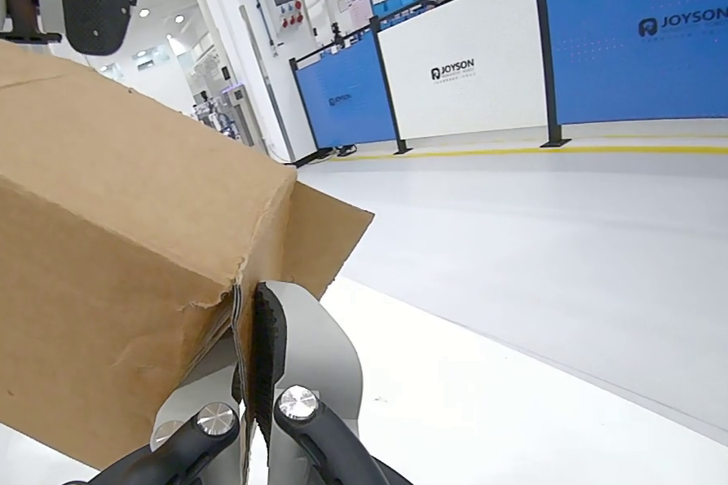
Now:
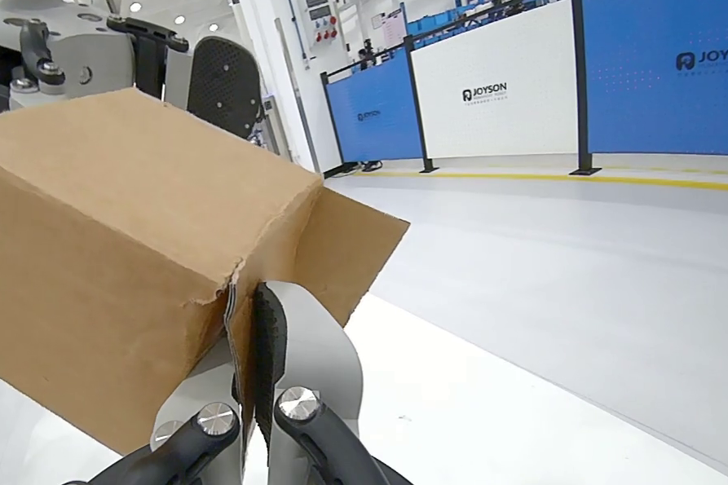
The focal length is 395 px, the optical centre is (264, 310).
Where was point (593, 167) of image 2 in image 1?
[563, 138]
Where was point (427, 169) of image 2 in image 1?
[401, 150]
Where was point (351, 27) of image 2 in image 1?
[318, 11]
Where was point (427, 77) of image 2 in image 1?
[395, 57]
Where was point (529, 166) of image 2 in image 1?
[501, 142]
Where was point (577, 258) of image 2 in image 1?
[552, 230]
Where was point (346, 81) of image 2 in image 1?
[315, 65]
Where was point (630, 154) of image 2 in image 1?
[599, 124]
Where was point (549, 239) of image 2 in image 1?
[524, 213]
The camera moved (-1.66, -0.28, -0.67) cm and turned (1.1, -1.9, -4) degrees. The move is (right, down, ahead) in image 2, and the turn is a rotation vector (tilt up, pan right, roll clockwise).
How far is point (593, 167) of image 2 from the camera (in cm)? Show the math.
Match in image 1: (563, 138)
Lens distortion: too large to triangulate
Depth by eye ≈ 249.9 cm
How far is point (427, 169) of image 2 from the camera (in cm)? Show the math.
Match in image 1: (401, 150)
Lens distortion: too large to triangulate
Depth by eye ≈ 357.0 cm
